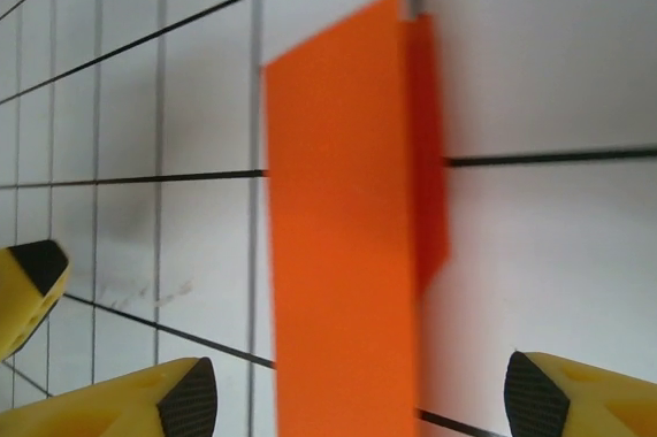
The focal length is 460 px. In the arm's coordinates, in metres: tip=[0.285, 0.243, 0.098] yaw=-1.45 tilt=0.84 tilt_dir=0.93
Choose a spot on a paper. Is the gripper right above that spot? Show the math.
Paper: at (345, 275)
Spot straight below the gripper: (512, 321)
Error right in the image ≈ -0.058 m
Error up in the image ≈ 0.016 m
Image right, in the arm's axes = (cos(yaw), sin(yaw)) = (cos(-1.45), sin(-1.45)) = (0.121, -0.993)
Image up, in the arm's axes = (-sin(yaw), cos(yaw)) = (0.993, 0.121)
Move = error right × image right + error up × image up = -0.058 × (0.121, -0.993) + 0.016 × (0.993, 0.121) = (0.009, 0.060) m
New position = tip + move = (0.285, 0.243) + (0.009, 0.060) = (0.294, 0.303) m
Distance to move = √(0.009² + 0.060²) = 0.061 m
Lined up (within 0.02 m)? 0.061 ≥ 0.02, so no
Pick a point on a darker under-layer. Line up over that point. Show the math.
Darker under-layer: at (432, 160)
Spot straight below the gripper: (512, 321)
Error right in the image ≈ -0.028 m
Error up in the image ≈ 0.061 m
Image right, in the arm's axes = (cos(yaw), sin(yaw)) = (cos(-1.45), sin(-1.45)) = (0.121, -0.993)
Image up, in the arm's axes = (-sin(yaw), cos(yaw)) = (0.993, 0.121)
Move = error right × image right + error up × image up = -0.028 × (0.121, -0.993) + 0.061 × (0.993, 0.121) = (0.057, 0.035) m
New position = tip + move = (0.285, 0.243) + (0.057, 0.035) = (0.342, 0.278) m
Distance to move = √(0.057² + 0.035²) = 0.067 m
Already lined up (within 0.02 m)? 0.067 ≥ 0.02, so no
